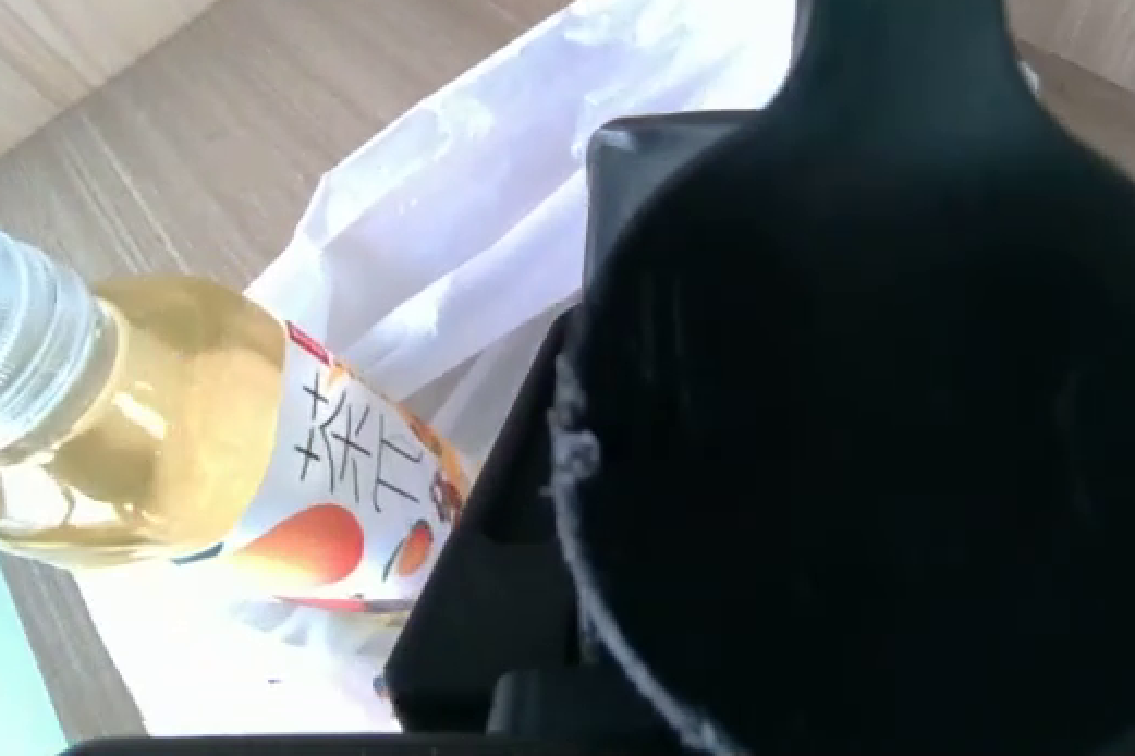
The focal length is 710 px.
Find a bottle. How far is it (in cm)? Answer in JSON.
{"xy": [175, 436], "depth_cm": 13.7}
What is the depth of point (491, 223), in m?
0.296
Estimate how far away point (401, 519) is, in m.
0.204
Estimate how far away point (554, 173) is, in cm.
29.8
